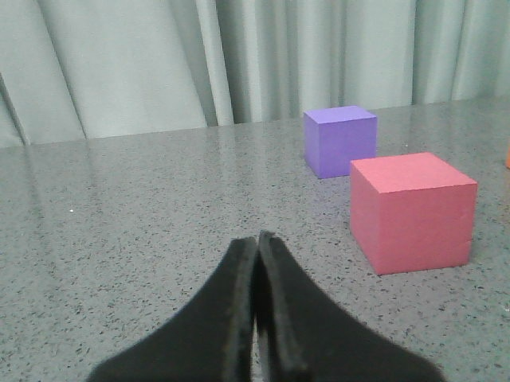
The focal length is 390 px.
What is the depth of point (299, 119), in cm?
64.5
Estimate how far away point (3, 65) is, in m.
0.574
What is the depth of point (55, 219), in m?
0.371
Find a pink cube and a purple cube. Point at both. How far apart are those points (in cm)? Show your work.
Pink cube: pixel (413, 202), depth ≈ 23.4 cm
Purple cube: pixel (340, 134), depth ≈ 39.0 cm
Difference across the image ≈ 5.7 cm
Depth difference = 39.0 - 23.4 = 15.6 cm
Straight-line distance = √(difference across the image² + depth difference²) = √(5.7² + 15.6²) = 16.6 cm
